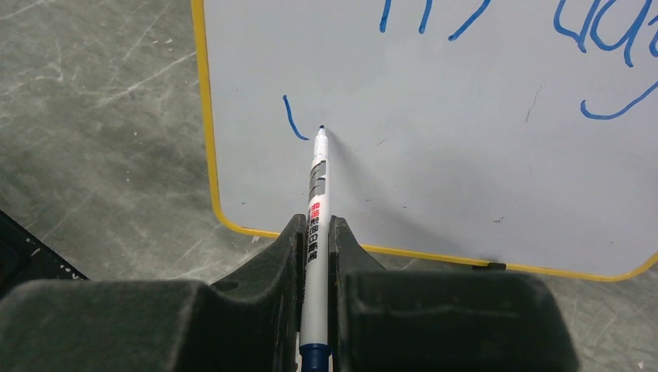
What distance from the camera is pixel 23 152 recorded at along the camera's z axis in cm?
30.0

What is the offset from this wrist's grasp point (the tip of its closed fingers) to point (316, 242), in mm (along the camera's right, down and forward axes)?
(-2, 3, -20)

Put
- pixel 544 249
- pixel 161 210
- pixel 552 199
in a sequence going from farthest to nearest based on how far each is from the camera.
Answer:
1. pixel 161 210
2. pixel 544 249
3. pixel 552 199

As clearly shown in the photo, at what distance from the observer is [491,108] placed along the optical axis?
196mm

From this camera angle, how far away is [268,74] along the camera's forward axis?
192 millimetres

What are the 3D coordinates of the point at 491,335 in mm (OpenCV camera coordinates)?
(15, 14, 31)

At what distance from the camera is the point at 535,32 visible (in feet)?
0.56

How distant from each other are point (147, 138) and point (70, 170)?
0.234ft

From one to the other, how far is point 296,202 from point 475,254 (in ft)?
0.49

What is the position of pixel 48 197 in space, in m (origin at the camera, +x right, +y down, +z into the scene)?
(-0.252, 0.011, 0.292)

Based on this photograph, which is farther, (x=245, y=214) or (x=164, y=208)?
(x=164, y=208)

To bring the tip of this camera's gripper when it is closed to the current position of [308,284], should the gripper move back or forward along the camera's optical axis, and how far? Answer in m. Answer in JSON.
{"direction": "back", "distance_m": 0.035}

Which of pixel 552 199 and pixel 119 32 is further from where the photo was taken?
pixel 119 32

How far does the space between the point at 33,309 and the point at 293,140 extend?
0.19 m

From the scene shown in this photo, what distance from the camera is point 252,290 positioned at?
7.6 cm

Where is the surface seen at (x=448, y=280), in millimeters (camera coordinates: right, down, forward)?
(12, 10, 35)

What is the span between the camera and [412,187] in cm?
23.5

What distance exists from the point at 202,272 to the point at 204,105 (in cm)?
15.1

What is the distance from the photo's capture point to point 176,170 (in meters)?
0.31

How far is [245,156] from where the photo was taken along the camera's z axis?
22.7cm

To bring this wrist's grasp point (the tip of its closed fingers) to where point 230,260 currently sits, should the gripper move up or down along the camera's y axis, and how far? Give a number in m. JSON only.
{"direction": "down", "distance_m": 0.046}

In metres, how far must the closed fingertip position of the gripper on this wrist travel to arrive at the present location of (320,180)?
0.02

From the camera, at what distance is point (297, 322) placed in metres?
0.12

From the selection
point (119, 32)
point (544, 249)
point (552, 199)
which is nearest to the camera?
point (552, 199)

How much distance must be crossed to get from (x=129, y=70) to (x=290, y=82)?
0.745ft

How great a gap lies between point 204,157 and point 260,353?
0.27 metres

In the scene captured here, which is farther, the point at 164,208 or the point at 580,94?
the point at 164,208
